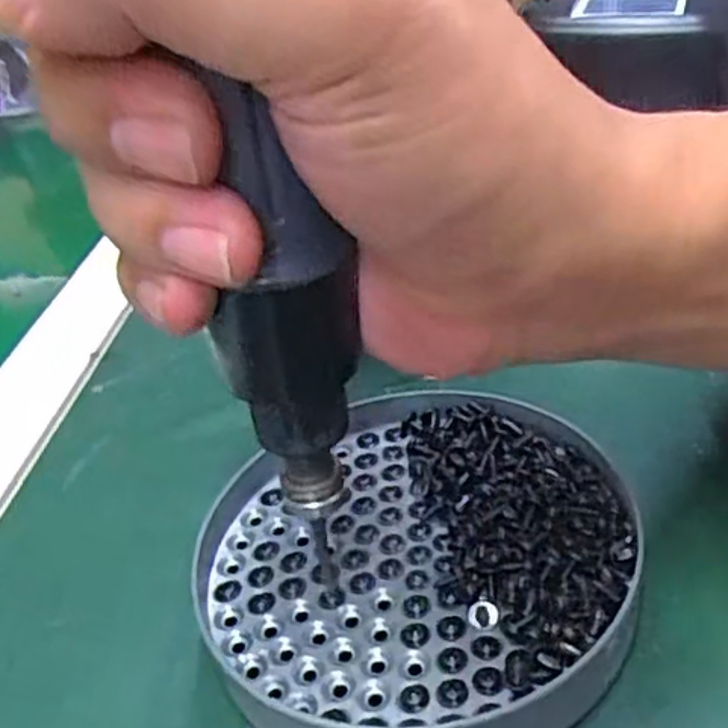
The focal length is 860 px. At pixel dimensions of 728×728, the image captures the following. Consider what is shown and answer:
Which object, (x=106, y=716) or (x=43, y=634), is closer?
(x=106, y=716)

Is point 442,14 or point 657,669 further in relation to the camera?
point 657,669

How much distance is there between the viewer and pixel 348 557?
23.1cm

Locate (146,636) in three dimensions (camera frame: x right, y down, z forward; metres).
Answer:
(-0.059, 0.074, 0.237)

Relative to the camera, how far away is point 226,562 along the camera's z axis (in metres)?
0.238

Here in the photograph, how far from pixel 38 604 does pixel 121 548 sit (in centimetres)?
2.7

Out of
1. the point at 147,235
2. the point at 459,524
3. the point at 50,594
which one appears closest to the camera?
the point at 147,235

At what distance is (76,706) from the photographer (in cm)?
22.3

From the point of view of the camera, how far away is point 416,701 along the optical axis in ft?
0.631

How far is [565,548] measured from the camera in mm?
211

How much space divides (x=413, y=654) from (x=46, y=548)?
0.127 meters

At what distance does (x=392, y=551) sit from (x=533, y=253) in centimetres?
11.3

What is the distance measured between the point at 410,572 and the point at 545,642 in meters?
0.042

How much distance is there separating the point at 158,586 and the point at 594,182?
0.564 feet

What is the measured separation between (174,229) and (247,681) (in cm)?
11.5

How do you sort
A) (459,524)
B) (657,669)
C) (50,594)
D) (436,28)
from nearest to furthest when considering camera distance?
1. (436,28)
2. (657,669)
3. (459,524)
4. (50,594)

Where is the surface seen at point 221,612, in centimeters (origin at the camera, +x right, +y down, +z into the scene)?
(-3.6, 6.4, 22.3)

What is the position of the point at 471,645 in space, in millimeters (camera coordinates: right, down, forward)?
(26, 67, 202)

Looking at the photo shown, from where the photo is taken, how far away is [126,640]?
0.780ft

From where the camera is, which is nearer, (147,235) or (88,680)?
(147,235)

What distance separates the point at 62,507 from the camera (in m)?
0.278

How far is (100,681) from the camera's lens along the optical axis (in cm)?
22.8

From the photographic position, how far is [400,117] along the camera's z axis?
0.121 m
